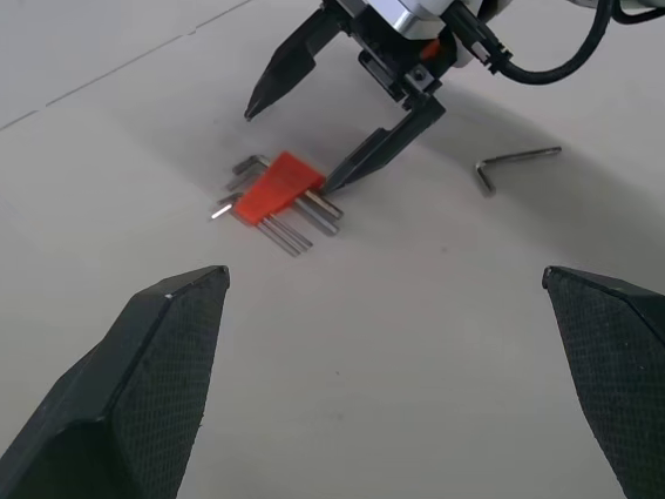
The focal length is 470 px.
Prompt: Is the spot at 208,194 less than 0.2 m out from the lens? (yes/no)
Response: no

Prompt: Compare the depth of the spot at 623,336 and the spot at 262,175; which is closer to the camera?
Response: the spot at 623,336

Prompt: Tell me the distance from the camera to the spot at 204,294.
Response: ~0.089 m

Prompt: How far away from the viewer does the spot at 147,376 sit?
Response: ~0.065 m

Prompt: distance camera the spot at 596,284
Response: ~0.082 m

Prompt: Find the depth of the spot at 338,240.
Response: ~0.257 m

